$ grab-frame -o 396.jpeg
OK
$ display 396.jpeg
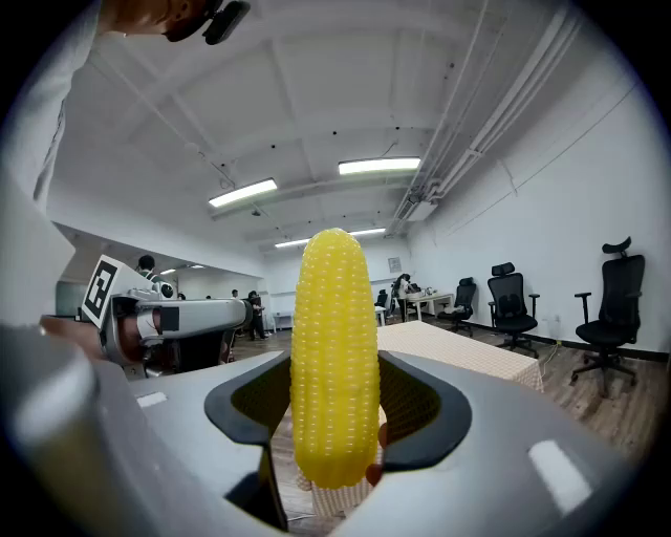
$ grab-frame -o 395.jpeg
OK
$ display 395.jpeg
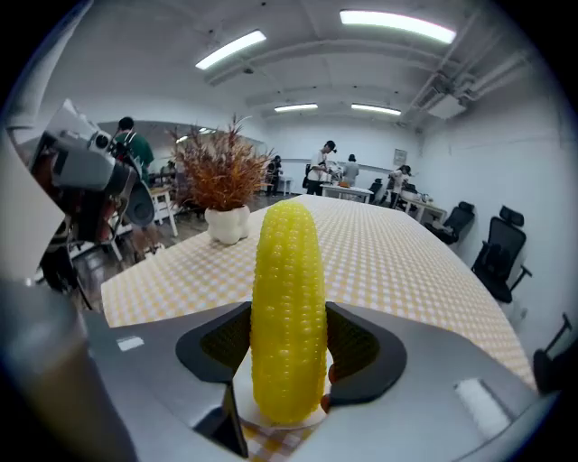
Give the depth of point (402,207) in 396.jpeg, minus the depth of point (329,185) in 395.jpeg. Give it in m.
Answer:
1.33
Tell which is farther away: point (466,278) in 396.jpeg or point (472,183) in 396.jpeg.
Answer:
point (466,278) in 396.jpeg
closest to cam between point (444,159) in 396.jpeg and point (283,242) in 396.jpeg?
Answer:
point (444,159) in 396.jpeg
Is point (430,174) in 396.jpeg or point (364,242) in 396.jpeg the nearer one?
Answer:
point (430,174) in 396.jpeg
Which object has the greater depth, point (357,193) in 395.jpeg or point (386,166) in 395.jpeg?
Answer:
point (386,166) in 395.jpeg
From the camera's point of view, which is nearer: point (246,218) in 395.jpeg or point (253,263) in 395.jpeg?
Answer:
point (253,263) in 395.jpeg
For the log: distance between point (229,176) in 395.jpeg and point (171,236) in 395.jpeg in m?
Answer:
2.26
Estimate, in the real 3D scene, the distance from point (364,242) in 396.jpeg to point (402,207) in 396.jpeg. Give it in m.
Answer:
2.14
